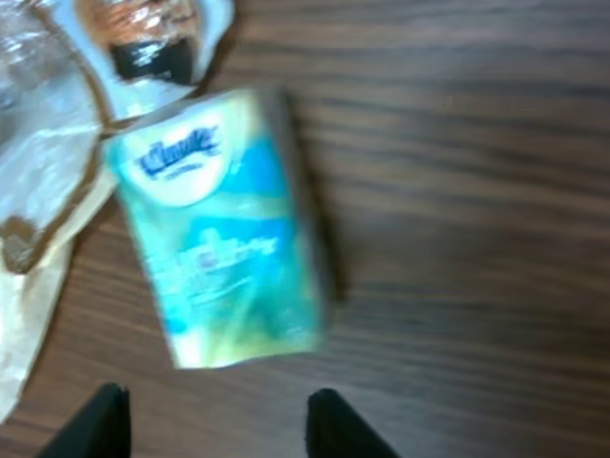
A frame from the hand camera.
How much distance separates the camera from the spot at pixel [108, 83] in centimetres? Roughly is fine. About 15 centimeters
distance from camera to the spot at pixel [520, 341] in centimetres? Roughly is fine. About 15 centimeters
Which is farther from the spot the photo was taken from, the spot at pixel [599, 331] or the spot at pixel [408, 449]? The spot at pixel [408, 449]
What's the camera's distance to the spot at pixel [483, 278] in centimetres? Roughly is fine. About 15 centimeters
How far back from the lens is the spot at pixel [167, 159] in centimetres? Roughly is fine. About 14 centimeters
distance from camera to the spot at pixel [441, 382] in centimetres? Roughly is fine. About 16 centimeters
